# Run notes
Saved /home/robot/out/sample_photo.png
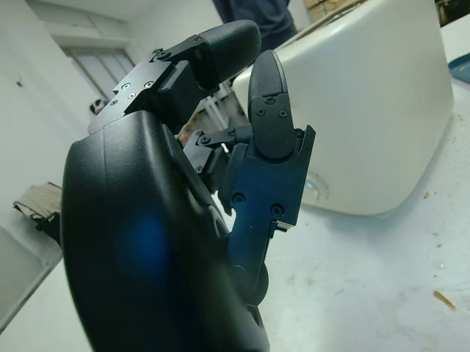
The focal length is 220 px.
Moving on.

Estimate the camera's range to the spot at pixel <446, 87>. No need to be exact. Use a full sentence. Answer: From the viewpoint of this photo, the spot at pixel <446, 87> is 28 cm away.
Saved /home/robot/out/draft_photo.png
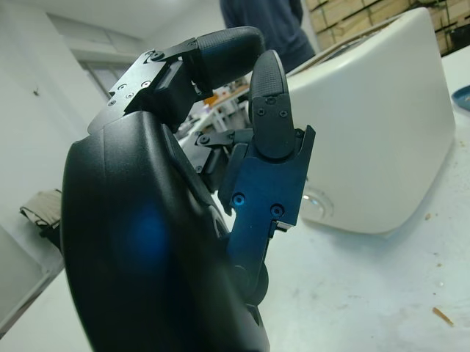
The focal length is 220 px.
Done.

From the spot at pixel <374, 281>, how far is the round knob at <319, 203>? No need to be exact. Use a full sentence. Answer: As the crow flies, the spot at pixel <374, 281> to the round knob at <319, 203> is 9 cm.
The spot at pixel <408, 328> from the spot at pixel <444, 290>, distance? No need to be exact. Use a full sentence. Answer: The real-world distance between the spot at pixel <408, 328> and the spot at pixel <444, 290> is approximately 5 cm.
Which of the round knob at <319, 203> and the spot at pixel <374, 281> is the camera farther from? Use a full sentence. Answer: Of the pair the round knob at <319, 203> and the spot at pixel <374, 281>, the one farther out is the round knob at <319, 203>.
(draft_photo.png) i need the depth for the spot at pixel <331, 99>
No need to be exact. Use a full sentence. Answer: Measured from the camera, the spot at pixel <331, 99> is 19 cm away.
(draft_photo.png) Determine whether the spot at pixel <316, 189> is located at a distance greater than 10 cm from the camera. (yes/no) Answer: Yes
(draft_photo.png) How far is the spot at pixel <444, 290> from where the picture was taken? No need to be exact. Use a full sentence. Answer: Looking through the camera, the spot at pixel <444, 290> is about 18 cm away.
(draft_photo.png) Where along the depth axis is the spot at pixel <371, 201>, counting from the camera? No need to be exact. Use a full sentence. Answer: The spot at pixel <371, 201> is at a depth of 23 cm.
